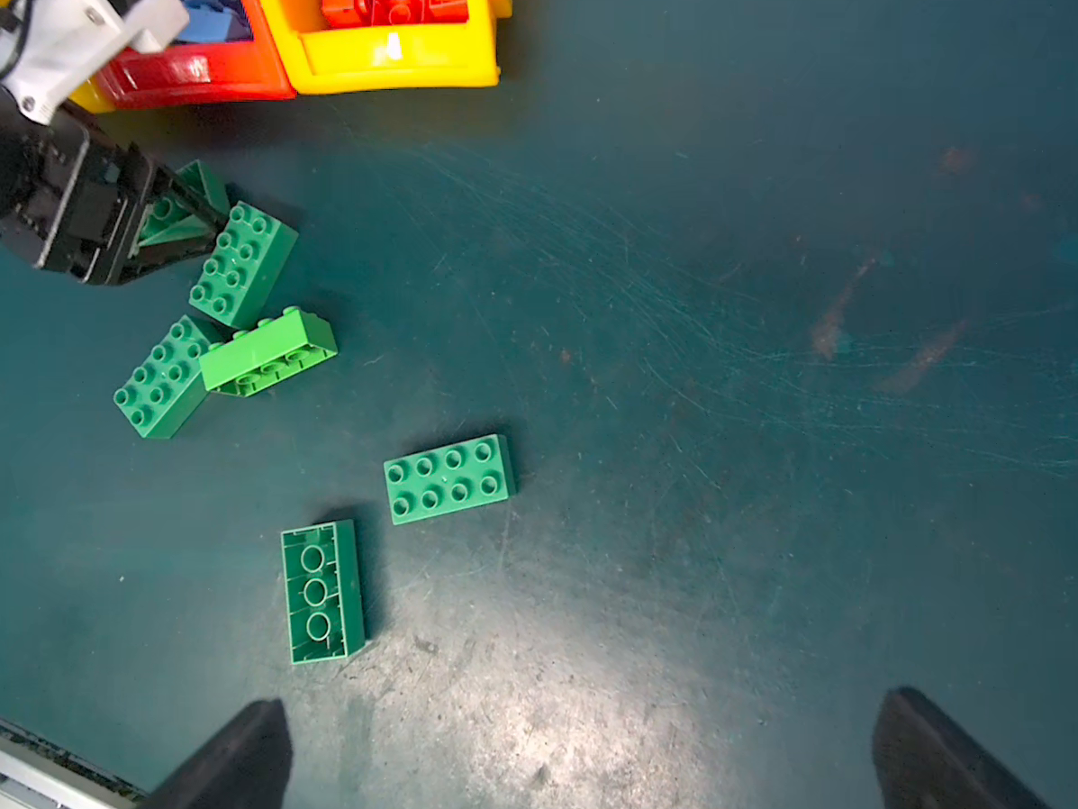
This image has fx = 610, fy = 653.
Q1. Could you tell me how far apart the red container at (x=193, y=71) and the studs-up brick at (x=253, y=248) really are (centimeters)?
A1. 10.2 cm

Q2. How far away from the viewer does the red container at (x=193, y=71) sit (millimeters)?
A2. 347 mm

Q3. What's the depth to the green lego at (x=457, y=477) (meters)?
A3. 0.315 m

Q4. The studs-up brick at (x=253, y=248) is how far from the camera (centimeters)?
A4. 34.5 cm

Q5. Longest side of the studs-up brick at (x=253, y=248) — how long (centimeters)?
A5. 6.2 cm

